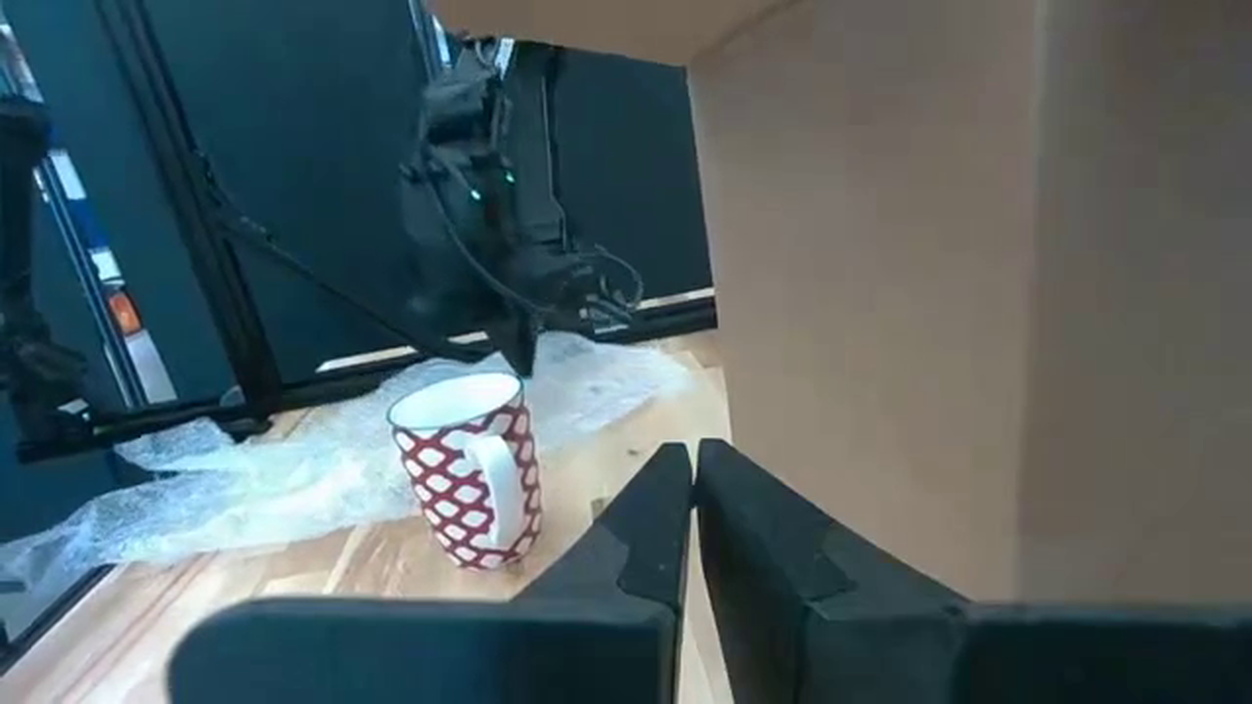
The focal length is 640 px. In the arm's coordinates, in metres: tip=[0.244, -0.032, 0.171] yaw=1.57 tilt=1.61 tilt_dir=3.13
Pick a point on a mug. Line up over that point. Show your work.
Mug: at (462, 433)
Going straight down, the gripper lands: below the picture
Gap right in the picture: about -0.124 m
Gap up in the picture: about 0.237 m
Picture right, in the arm's axes = (cos(yaw), sin(yaw)) = (cos(1.57), sin(1.57)) = (0.001, 1.000)
Picture up, in the arm's axes = (-sin(yaw), cos(yaw)) = (-1.000, 0.001)
Move = gap right * picture right + gap up * picture up = -0.124 * (0.001, 1.000) + 0.237 * (-1.000, 0.001) = (-0.237, -0.124) m
Goal = tip + move = (0.244, -0.032) + (-0.237, -0.124) = (0.007, -0.156) m
Distance to move = sqrt((-0.237)^2 + (-0.124)^2) = 0.267 m
Lined up before the move (within 0.02 m)? 0.267 >= 0.02, so no
